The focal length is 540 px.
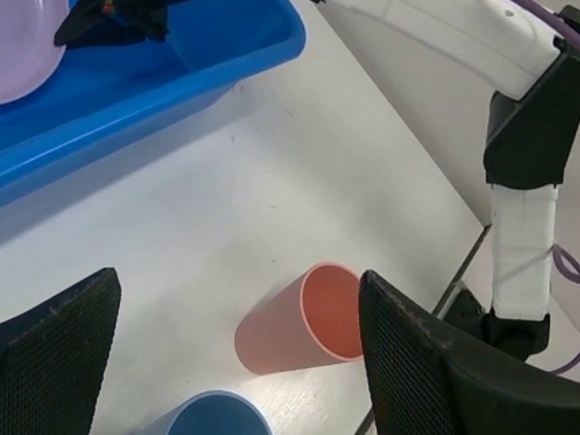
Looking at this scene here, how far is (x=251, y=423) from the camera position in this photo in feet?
1.231

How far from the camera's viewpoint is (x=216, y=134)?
634 millimetres

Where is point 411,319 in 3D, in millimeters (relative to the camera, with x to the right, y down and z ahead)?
(24, 20, 108)

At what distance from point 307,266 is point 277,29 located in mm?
269

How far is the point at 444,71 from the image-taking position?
0.852m

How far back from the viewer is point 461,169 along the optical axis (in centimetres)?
90.8

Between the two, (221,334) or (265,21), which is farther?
(265,21)

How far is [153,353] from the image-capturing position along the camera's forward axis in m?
0.474

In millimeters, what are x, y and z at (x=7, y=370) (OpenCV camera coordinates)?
(-46, 25, 83)

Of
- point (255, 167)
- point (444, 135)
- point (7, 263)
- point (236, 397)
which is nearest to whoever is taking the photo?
point (236, 397)

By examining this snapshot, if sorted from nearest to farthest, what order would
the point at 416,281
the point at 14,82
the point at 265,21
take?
the point at 14,82 < the point at 265,21 < the point at 416,281

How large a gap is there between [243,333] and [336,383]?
13.4 cm

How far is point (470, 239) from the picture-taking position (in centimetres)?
87.3

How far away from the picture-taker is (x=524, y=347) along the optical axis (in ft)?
2.036

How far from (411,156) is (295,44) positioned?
15.01 inches

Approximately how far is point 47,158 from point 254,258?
292 mm

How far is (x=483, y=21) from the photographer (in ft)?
1.343

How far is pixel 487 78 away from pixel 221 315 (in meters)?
0.323

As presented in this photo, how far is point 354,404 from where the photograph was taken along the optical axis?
0.589 m

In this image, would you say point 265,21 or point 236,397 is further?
point 265,21

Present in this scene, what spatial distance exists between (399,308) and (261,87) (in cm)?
64.1

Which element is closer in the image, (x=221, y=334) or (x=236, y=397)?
(x=236, y=397)

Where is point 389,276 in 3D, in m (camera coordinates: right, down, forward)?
(0.130, 0.077, 0.715)
